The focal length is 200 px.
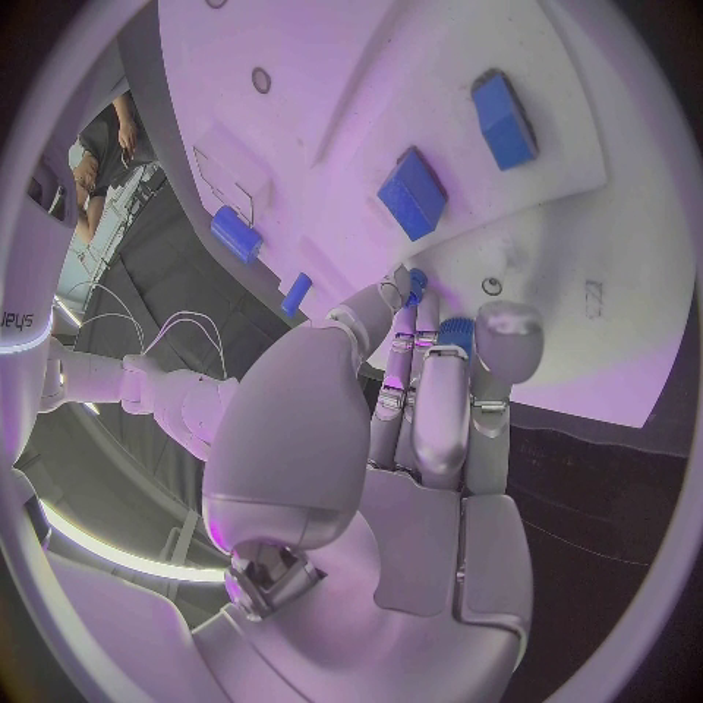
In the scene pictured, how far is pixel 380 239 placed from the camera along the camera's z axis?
4.43 inches

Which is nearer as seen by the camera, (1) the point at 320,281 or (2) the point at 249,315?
(1) the point at 320,281

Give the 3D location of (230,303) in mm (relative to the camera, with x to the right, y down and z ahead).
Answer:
(-782, -244, 1097)

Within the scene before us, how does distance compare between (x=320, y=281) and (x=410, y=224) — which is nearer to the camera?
(x=410, y=224)

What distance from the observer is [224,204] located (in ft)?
0.643

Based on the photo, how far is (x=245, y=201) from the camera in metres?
0.134

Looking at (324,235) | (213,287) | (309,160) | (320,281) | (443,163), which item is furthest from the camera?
(213,287)

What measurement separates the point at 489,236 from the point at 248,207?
17.6 centimetres

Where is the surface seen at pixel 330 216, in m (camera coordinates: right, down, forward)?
(-0.017, -0.075, 0.124)

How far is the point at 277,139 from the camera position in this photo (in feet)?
0.291

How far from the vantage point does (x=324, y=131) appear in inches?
2.84

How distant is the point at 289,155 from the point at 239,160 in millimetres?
54

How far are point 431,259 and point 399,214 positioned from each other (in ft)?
0.146

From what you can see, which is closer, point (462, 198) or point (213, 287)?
point (462, 198)

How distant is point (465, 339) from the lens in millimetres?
111

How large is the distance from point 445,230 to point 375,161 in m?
0.040

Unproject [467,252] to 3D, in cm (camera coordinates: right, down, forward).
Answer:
(5.6, -3.9, 8.4)

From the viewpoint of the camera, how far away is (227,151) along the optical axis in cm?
10.3

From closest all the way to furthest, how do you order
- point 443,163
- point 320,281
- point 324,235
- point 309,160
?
point 443,163, point 309,160, point 324,235, point 320,281

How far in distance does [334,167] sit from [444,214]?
6.2cm

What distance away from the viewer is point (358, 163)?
0.079 meters

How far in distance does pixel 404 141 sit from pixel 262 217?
0.180 m

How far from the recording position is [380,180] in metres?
0.080
